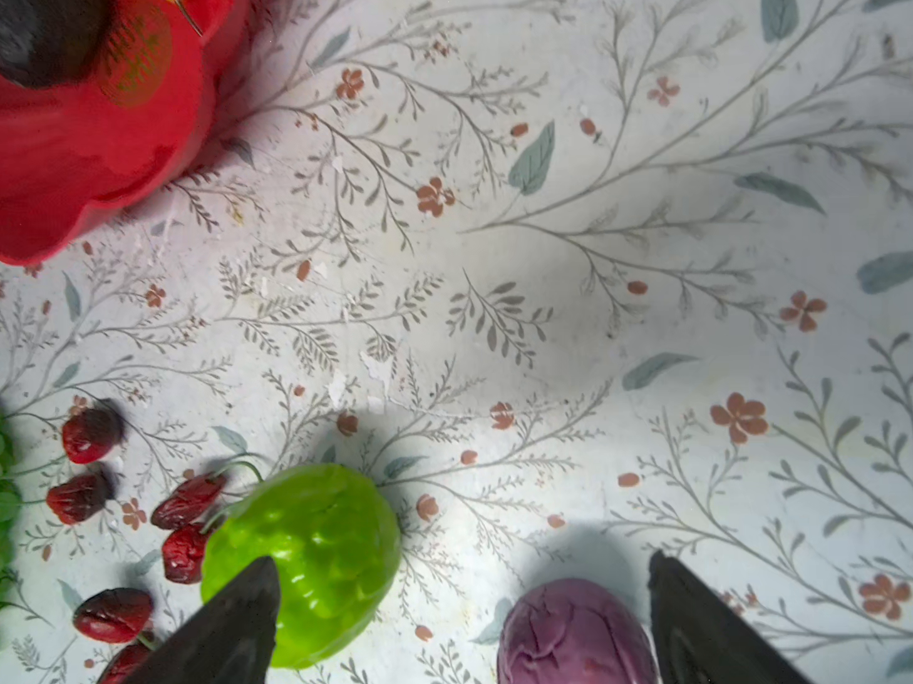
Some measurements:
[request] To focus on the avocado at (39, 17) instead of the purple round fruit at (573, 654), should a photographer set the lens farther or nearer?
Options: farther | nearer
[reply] farther
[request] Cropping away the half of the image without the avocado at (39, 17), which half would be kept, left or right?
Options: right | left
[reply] left
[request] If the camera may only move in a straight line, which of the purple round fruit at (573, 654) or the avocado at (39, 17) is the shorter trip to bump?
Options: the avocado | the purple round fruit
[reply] the purple round fruit
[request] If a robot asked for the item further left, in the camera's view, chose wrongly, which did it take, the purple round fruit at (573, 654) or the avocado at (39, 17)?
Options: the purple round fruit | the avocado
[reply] the purple round fruit
